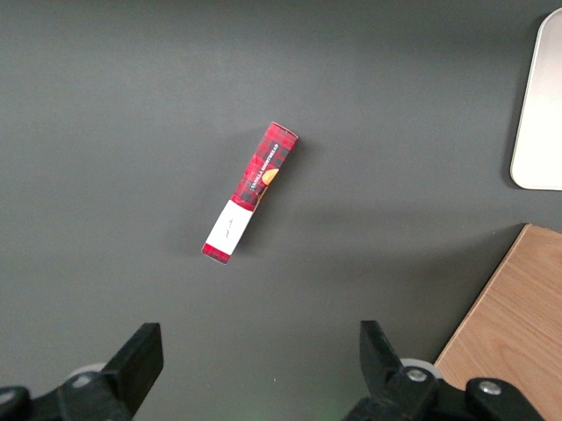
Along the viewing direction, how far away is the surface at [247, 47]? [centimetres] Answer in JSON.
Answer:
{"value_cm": 49.6}
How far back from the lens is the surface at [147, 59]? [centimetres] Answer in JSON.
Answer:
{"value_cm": 49.9}
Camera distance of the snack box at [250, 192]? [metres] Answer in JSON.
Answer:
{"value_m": 0.472}
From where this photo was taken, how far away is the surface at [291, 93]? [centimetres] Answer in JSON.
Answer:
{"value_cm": 51.3}
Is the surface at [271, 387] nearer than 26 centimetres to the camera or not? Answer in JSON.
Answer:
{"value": false}
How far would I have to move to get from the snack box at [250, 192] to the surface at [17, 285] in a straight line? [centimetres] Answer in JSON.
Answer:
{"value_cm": 45.8}
